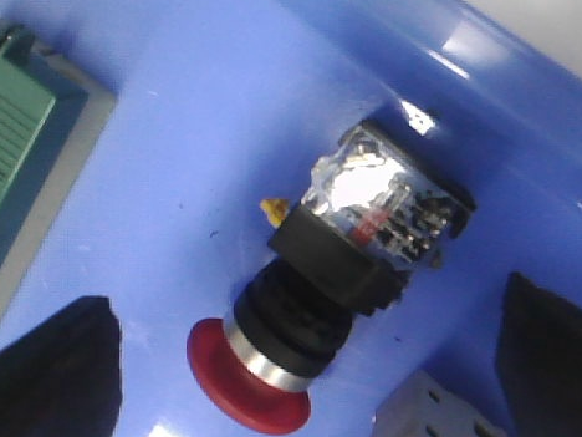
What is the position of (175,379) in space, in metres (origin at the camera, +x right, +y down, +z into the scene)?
(-0.038, 0.053, 0.207)

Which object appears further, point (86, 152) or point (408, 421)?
point (86, 152)

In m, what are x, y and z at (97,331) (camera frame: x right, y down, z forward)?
(-0.031, 0.018, 0.101)

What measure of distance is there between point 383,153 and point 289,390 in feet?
0.217

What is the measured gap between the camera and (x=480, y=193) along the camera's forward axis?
0.166 meters

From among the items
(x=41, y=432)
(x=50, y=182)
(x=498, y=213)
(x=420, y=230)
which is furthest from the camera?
(x=50, y=182)

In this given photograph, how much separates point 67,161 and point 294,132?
0.232ft

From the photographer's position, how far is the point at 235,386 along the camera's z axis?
159 millimetres

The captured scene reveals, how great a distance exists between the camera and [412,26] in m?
0.138

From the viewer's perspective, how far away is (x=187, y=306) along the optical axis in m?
0.200

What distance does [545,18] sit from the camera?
159mm

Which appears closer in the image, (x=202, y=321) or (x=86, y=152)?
(x=202, y=321)

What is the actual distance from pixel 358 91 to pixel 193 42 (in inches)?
2.07

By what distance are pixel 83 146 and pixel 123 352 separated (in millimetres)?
70

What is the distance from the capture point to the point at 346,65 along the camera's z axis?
0.170 m

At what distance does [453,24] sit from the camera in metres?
0.135

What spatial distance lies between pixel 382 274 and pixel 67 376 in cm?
7.8

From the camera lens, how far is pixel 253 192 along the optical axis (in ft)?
0.610

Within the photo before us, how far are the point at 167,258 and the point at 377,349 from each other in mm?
72

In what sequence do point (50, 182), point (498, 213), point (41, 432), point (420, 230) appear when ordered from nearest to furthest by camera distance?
point (41, 432) < point (420, 230) < point (498, 213) < point (50, 182)

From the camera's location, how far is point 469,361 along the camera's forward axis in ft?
0.576

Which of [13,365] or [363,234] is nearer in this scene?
[13,365]

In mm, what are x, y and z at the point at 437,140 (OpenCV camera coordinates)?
(40, -22, 167)
